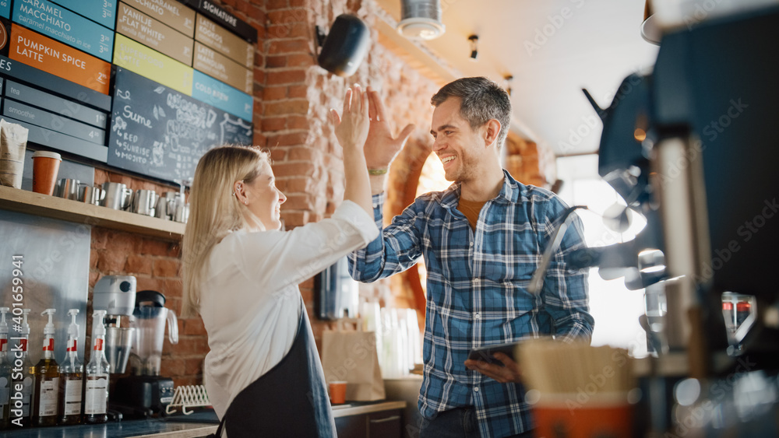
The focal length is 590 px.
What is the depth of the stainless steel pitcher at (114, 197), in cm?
212.3
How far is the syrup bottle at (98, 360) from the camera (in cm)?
193.6
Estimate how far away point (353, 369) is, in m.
2.769
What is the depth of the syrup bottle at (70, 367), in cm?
193.1
